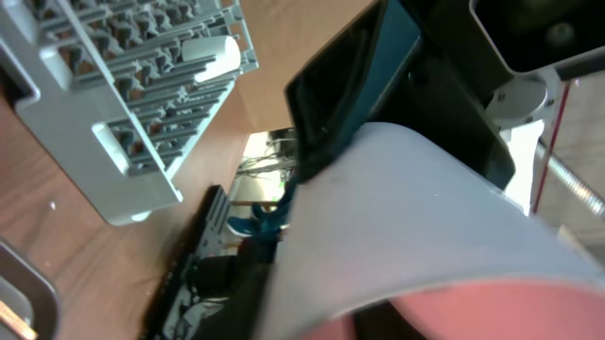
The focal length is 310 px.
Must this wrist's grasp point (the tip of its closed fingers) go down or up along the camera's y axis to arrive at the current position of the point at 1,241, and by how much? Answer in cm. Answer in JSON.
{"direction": "down", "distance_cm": 2.3}

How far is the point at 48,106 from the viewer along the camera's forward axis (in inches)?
10.79

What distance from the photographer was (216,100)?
1.709 ft

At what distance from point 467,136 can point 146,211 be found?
13.20 inches

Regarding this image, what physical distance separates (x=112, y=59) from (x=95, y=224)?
8.05 inches

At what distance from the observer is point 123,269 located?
0.37 m

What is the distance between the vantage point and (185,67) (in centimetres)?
51.3

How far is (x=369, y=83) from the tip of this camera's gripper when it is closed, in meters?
0.08

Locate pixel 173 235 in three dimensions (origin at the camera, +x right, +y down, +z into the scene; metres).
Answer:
(-0.206, 0.102, 0.479)

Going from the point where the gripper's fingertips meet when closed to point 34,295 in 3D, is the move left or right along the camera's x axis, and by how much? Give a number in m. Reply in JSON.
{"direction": "left", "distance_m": 0.234}

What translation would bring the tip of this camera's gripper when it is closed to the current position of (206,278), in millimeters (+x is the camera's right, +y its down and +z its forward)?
(-143, 124, 353)

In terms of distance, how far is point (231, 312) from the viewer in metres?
0.07

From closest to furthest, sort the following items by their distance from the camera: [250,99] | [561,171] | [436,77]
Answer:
[436,77]
[250,99]
[561,171]

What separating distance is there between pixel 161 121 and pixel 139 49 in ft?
0.34

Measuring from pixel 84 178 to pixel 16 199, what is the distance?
0.195 ft

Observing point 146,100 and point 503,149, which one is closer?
point 503,149

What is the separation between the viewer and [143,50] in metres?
0.43

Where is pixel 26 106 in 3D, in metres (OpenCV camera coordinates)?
(-0.250, -0.058, 0.273)

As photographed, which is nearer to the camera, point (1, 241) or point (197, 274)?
point (1, 241)

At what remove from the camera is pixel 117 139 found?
307 mm

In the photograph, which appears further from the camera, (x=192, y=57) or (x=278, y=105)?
(x=278, y=105)

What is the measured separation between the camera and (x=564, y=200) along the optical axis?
11.120 ft

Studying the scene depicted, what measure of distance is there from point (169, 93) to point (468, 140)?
1.404 feet

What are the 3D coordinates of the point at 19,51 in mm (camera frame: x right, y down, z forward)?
(-233, -97, 248)

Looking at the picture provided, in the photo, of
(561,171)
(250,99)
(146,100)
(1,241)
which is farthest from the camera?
(561,171)

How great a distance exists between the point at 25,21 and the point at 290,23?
0.63 metres

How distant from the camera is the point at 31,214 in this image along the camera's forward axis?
10.97 inches
